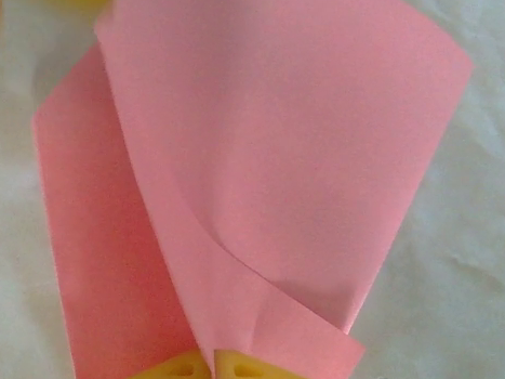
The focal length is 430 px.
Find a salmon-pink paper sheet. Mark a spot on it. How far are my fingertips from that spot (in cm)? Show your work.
Where the fingertips would meet: at (212, 372), depth ≈ 9.3 cm
Salmon-pink paper sheet: at (237, 147), depth ≈ 11.4 cm
Forward = object depth - fingertip depth = 11.4 - 9.3 = 2.1 cm
Right of the fingertips ≈ 0.7 cm
Down from the fingertips ≈ -5.2 cm
Straight-line distance = √(forward² + right² + down²) = √(2.1² + 0.7² + (-5.2)²) = 5.7 cm
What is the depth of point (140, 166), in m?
0.108
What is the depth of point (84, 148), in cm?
10.5
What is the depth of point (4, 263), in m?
0.097
